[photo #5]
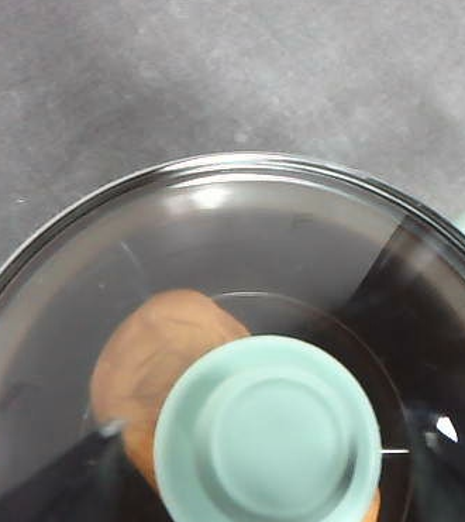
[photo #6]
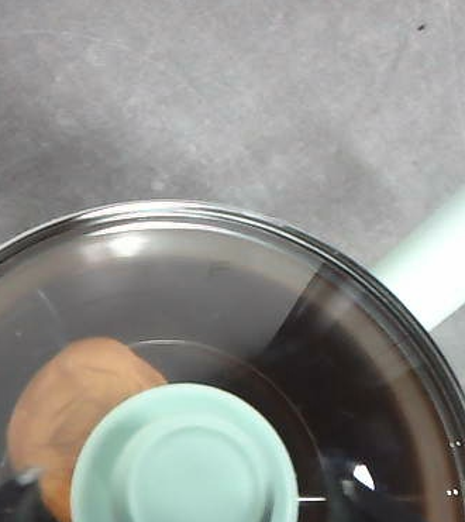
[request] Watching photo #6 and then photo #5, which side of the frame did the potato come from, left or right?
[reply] left
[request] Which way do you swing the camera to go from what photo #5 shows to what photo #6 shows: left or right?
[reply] right
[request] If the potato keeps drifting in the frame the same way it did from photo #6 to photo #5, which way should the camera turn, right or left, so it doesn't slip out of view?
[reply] right
